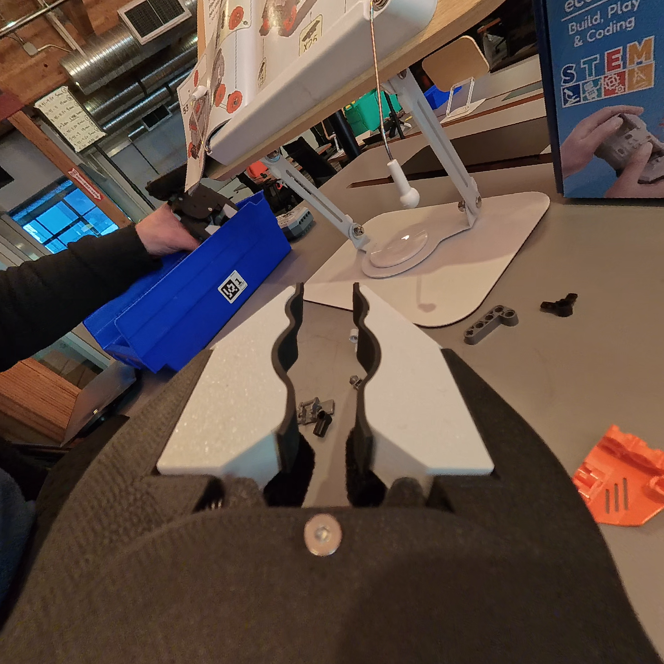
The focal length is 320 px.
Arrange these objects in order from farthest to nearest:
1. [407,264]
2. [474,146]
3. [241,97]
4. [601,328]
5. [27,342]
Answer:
[27,342]
[474,146]
[407,264]
[241,97]
[601,328]

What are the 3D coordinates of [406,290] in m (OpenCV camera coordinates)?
(0.064, -0.038, 0.273)

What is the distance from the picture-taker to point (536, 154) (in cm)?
32.4

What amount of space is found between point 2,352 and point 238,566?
60.1cm

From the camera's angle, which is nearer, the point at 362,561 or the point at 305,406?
the point at 362,561

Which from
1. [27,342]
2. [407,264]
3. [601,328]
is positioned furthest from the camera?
[27,342]

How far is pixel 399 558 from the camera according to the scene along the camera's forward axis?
4.9 centimetres

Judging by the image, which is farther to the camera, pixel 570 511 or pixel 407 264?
pixel 407 264

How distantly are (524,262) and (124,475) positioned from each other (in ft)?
0.840

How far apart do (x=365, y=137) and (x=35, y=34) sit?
367.4 cm

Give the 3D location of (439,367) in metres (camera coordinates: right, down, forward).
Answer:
(0.030, 0.009, 0.089)

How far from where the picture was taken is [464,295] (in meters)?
0.232

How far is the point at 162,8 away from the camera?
3.088 m

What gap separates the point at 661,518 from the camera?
11.2cm

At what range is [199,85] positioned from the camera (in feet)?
1.012

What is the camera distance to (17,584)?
245 millimetres

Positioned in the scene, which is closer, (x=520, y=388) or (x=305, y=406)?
(x=520, y=388)

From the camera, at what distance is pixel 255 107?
21.0 cm

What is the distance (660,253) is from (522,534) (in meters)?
0.209

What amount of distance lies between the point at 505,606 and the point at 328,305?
0.291 metres

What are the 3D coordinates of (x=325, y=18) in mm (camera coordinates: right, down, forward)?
(-4, -182, 173)

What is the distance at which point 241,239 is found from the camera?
0.446 m

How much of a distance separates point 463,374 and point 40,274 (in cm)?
59.2
